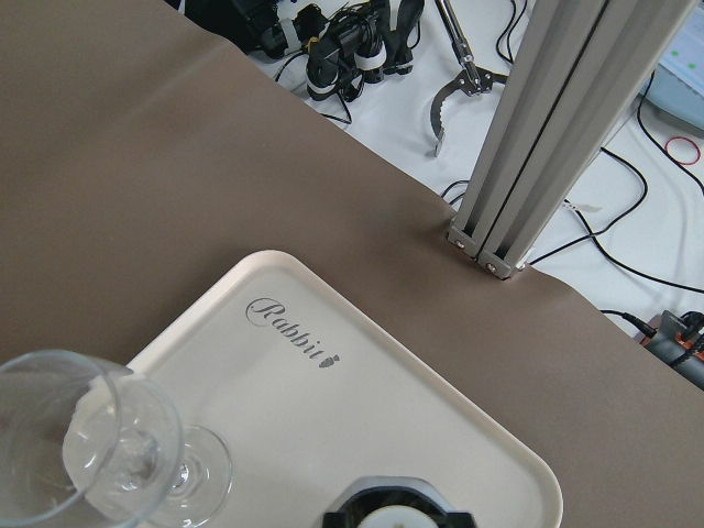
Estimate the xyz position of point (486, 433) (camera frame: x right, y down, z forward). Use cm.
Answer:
(9.8, 12.7, 37.5)

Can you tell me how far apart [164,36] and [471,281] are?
42.8cm

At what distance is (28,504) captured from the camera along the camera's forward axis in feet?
0.609

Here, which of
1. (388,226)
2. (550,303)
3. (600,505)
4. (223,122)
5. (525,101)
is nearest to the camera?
(525,101)

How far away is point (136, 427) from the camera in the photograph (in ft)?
0.660

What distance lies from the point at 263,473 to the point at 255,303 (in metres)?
0.132

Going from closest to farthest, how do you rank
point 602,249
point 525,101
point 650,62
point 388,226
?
point 650,62 < point 525,101 < point 388,226 < point 602,249

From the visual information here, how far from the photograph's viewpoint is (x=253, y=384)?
39.1 cm

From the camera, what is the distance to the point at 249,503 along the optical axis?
354 mm

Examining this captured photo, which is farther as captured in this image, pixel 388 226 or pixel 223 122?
pixel 223 122

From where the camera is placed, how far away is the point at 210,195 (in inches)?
18.53

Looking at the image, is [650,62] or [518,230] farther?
[518,230]

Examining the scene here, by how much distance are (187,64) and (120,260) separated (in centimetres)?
23.6

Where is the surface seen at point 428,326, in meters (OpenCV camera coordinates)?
(0.061, 0.052, 0.414)

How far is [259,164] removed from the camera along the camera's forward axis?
0.487 meters

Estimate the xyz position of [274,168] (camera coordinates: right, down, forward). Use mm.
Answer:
(-75, -89, 485)

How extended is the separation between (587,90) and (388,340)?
0.224 m

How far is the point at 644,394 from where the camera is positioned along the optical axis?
1.282ft

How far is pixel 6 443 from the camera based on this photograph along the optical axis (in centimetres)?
20.1

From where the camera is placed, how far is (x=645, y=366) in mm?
401

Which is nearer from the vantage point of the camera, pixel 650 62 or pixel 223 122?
pixel 650 62

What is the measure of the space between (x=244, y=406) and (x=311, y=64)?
15.29 inches

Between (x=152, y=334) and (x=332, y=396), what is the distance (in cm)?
15.4
